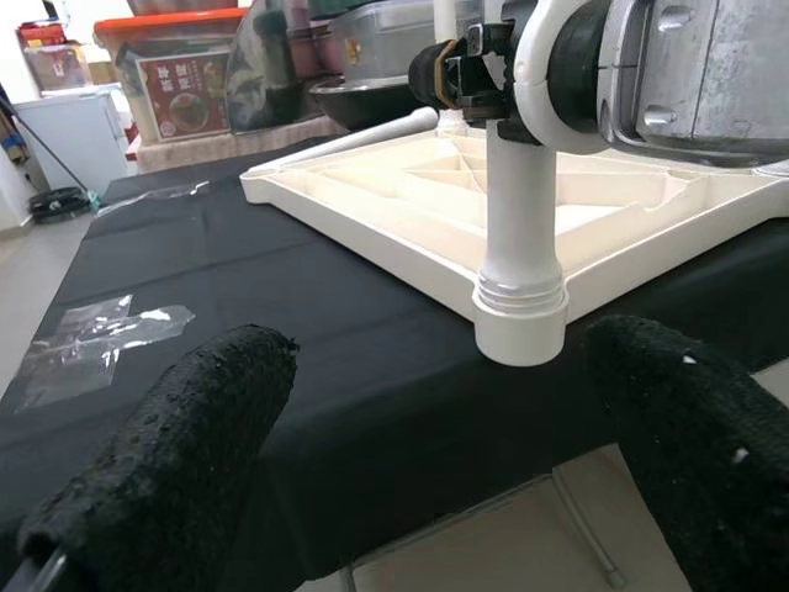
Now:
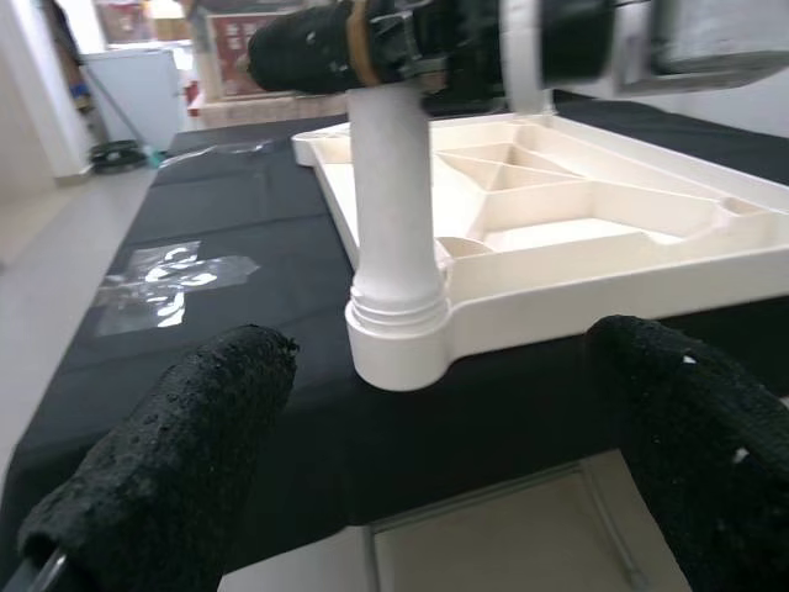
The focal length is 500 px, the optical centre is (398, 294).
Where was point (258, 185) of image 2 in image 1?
[195, 229]
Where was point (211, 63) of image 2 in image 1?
[145, 106]
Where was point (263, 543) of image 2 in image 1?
out of view
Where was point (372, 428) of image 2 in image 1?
[314, 474]
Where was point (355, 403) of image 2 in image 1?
[293, 451]
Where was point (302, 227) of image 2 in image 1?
[240, 270]
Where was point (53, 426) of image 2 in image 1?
out of view
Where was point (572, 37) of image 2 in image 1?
moved
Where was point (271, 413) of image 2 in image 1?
on the gripper
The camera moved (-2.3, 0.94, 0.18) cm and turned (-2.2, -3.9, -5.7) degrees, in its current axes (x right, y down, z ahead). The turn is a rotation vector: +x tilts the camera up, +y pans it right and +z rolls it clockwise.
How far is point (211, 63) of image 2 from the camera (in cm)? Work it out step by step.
Match in image 1: (145, 106)
Lens distortion: small
Corrected for the turn = (145, 106) rotated by (2.2, 3.9, 5.7) degrees = (203, 67)
Parallax in x = 203 − 211 = -8 px, too small to triangulate
Depth ≈ 123.8 cm
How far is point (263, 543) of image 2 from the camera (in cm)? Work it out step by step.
Match in image 1: out of view, so can't triangulate
Depth ≈ 28.9 cm
